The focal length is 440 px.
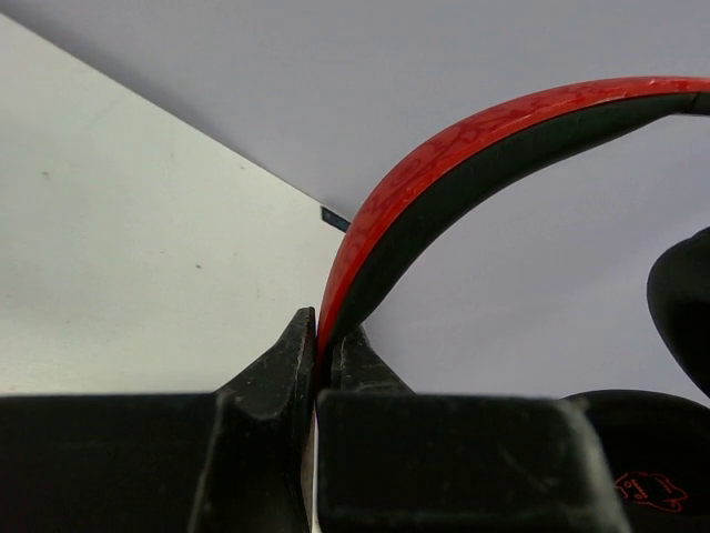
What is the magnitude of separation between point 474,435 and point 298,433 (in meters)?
0.055

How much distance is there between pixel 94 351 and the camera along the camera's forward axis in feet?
1.529

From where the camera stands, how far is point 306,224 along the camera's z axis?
2.723 ft

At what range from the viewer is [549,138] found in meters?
0.098

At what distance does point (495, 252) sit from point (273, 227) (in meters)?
0.425

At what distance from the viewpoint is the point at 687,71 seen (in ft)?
1.977

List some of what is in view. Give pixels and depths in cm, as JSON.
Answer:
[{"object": "red-black headband", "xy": [466, 156], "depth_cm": 9.9}]

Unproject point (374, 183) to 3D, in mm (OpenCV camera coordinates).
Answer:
(53, -167, 837)

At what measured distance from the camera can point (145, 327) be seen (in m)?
0.520

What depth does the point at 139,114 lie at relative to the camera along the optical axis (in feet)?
1.910

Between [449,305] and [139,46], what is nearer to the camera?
[139,46]

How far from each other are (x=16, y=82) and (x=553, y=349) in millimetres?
832

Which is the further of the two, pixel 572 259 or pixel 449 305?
pixel 449 305

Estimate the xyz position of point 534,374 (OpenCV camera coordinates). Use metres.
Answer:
(0.323, 0.179, 0.747)

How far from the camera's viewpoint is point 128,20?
0.491 m

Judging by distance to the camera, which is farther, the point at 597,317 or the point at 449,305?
the point at 449,305

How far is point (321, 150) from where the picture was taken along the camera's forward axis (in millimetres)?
734

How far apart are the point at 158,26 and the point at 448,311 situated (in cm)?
66.7
